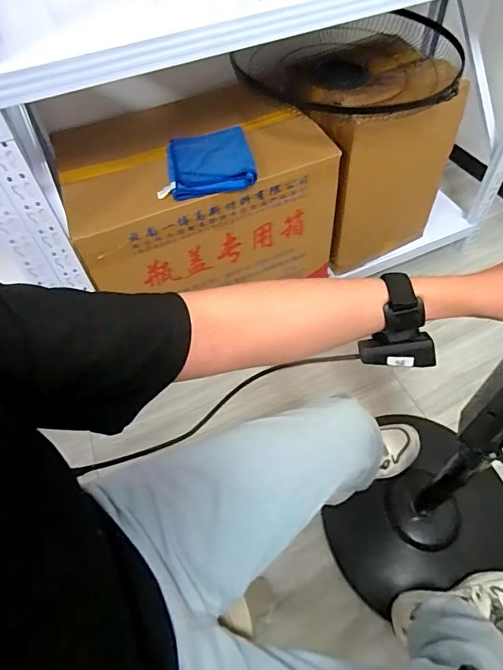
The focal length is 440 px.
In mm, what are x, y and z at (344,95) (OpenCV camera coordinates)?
(205, -531, 876)

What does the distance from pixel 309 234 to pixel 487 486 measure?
689 millimetres

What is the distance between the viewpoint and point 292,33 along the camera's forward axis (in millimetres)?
620

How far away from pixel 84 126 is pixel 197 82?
1.038ft

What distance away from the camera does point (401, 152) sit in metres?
1.00

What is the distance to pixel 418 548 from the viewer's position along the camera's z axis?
1.08 meters

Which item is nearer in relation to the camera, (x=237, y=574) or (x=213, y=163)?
(x=237, y=574)

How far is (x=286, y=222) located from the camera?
1.01 meters

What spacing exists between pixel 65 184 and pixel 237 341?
2.407ft

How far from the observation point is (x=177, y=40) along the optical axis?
0.56 m

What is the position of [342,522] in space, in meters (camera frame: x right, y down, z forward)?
(0.209, 0.408, 1.157)

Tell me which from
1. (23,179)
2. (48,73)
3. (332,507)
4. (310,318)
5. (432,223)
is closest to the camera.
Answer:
(310,318)

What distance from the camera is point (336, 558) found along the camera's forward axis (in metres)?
1.14

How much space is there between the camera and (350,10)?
2.069 feet

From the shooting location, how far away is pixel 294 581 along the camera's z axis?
1121 millimetres

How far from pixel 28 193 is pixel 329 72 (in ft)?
2.32

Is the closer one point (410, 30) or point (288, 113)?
point (288, 113)

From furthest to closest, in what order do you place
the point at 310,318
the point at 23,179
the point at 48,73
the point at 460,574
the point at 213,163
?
the point at 460,574 → the point at 213,163 → the point at 23,179 → the point at 48,73 → the point at 310,318

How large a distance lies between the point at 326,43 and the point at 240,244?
0.57 metres

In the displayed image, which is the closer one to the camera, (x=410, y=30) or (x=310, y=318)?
(x=310, y=318)

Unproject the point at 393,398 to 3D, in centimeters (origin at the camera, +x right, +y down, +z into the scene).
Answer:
(39.2, 15.1, 131.0)

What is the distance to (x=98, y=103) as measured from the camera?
1011mm

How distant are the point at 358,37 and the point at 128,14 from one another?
61.1 centimetres
